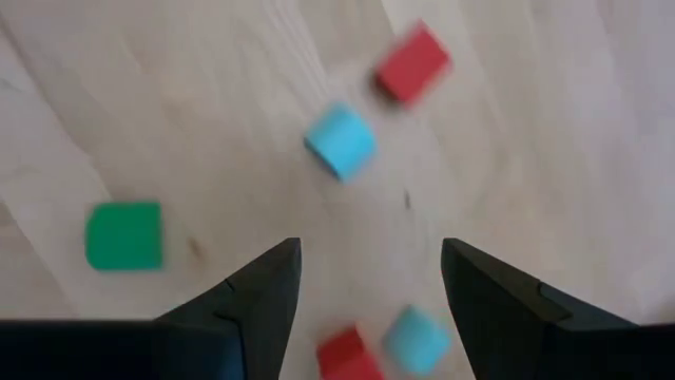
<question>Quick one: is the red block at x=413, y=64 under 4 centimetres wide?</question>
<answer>yes</answer>
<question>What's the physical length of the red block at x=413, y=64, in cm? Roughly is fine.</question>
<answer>approx. 4 centimetres</answer>
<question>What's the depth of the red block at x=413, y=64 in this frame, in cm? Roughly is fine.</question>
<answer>approx. 19 centimetres</answer>
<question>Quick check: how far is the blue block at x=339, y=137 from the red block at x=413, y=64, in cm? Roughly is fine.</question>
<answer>approx. 6 centimetres</answer>
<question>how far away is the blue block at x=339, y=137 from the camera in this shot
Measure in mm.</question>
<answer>approx. 189 millimetres</answer>
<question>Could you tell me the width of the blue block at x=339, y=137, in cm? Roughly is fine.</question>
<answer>approx. 4 centimetres</answer>
